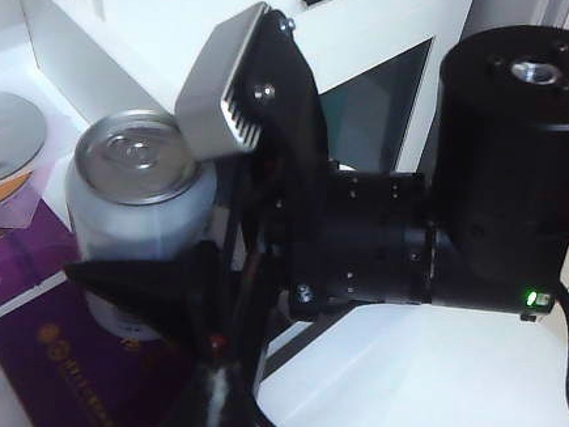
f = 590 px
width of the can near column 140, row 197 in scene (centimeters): 6.3
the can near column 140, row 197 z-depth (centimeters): 24.2
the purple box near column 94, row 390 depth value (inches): 14.6
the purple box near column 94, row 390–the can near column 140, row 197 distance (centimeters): 19.2
